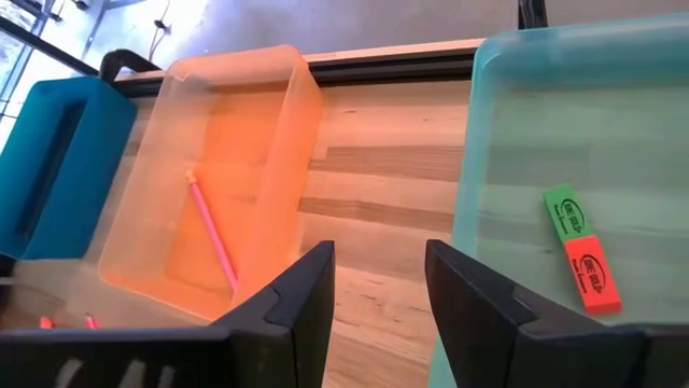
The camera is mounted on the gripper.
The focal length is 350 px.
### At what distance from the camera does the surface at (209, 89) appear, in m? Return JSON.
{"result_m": 0.446}

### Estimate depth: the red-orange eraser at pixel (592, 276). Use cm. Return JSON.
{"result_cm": 23.0}

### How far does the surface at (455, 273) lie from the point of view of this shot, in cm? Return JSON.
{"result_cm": 8.2}

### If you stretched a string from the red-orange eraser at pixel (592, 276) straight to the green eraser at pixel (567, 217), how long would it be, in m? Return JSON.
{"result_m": 0.042}

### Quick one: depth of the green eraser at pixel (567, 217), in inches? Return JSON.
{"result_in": 9.7}

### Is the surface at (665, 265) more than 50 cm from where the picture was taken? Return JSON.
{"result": false}

